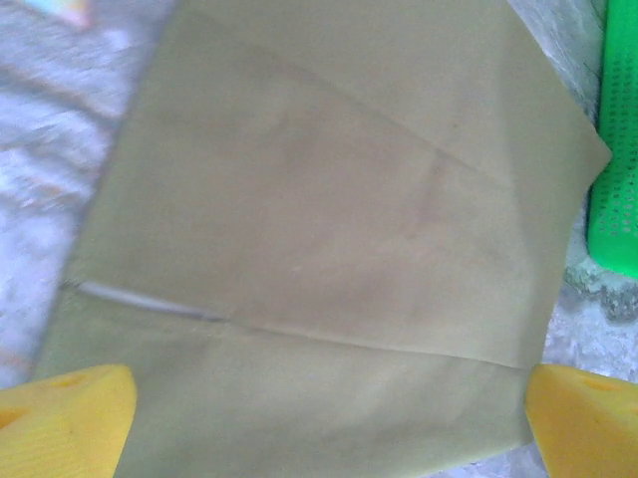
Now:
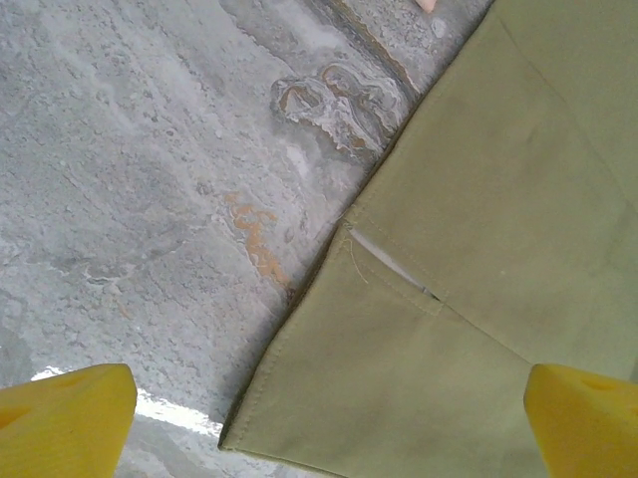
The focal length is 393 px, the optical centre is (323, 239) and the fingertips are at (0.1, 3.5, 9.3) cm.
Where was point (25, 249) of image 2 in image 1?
out of view
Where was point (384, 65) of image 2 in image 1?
[53, 100]
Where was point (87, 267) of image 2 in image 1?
out of view
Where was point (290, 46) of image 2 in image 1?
out of view
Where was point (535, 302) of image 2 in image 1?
[348, 285]
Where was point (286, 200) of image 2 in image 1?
out of view
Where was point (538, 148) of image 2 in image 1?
[296, 130]
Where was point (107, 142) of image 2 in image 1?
out of view
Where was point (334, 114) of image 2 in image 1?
[3, 172]
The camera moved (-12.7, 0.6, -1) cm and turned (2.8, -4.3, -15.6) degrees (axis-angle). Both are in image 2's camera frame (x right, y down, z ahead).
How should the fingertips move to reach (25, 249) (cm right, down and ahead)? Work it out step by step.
In image 1: out of view, so can't triangulate
Depth by eye: about 15.3 cm
Right of the camera: about -11.8 cm
Down from the camera: about 0.4 cm
Offset = (right, down, depth) - fingertips = (-11.8, 0.4, 15.3) - (0.1, 3.5, 9.3) = (-11.9, -3.1, 6.0) cm
Would closing now pinch that exact spot? no
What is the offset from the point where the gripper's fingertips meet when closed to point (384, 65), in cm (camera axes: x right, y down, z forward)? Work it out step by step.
In image 1: (53, 100)
Lens distortion: small
With the camera's turn undone = (53, 100) rotated by (-2.8, 4.3, 15.6) degrees = (140, 67)
Parallax in x = 140 - 384 = -244 px
Pixels from centre = 140 - 323 = -183 px
Depth = (focal length * move right - pixels from centre * move ahead) / parallax = (393 * (-12.7) - (-183) * (-1)) / (-244) = (-4991.1 - 183) / (-244) = -5174.1 / (-244) = 21.2 cm
Right of the camera = (x - centre x) * depth / focal length = (384 - 323) * 21.2 / 393 = 3.3 cm
Down from the camera = (y - centre y) * depth / focal length = (65 - 239) * 21.2 / 393 = -9.4 cm
Offset = (right, down, depth) - fingertips = (3.3, -9.4, 21.2) - (0.1, 3.5, 9.3) = (3.2, -12.9, 11.9) cm
Would closing now pinch that exact spot? no
